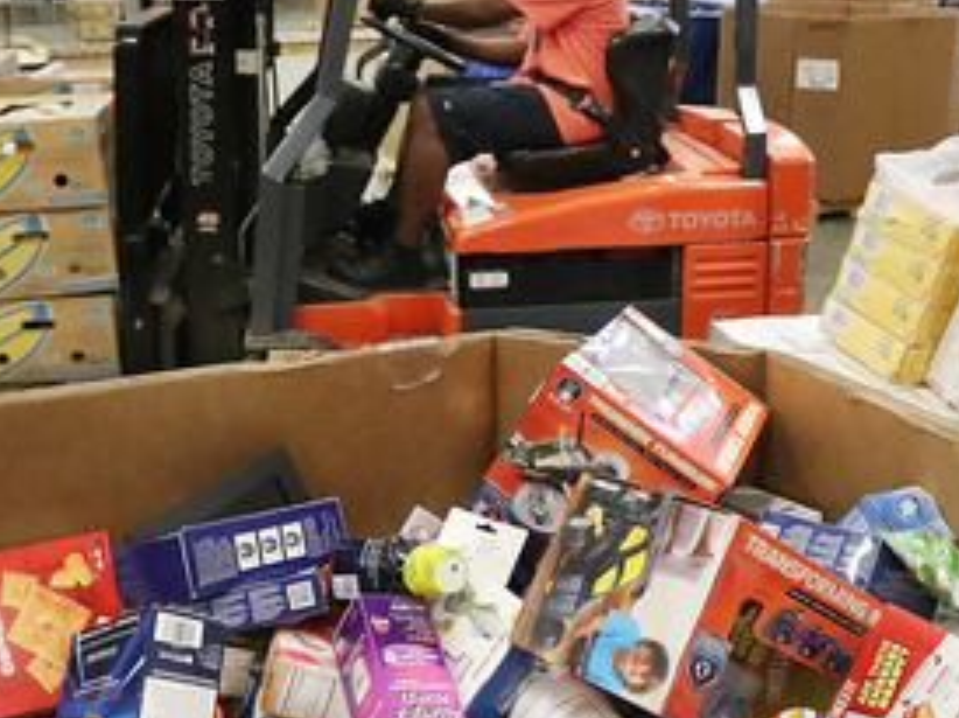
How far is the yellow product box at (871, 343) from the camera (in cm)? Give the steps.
Edges: (821, 324), (927, 367)
Physical size ≈ 20.8 cm
Size in the image = √((927 − 821)² + (367 − 324)²) = 114 px
Focal length ≈ 1450 px
Distance from the camera = focal length × physical size ÷ size in the image = 1450 × 20.8 ÷ 114 = 264.6 cm
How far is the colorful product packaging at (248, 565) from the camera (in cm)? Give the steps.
Edges: (122, 586), (348, 542)
Physical size ≈ 28.7 cm
Size in the image = √((348 − 122)² + (586 − 542)²) = 230 px
Distance from the camera = focal length × physical size ÷ size in the image = 1450 × 28.7 ÷ 230 = 180.9 cm
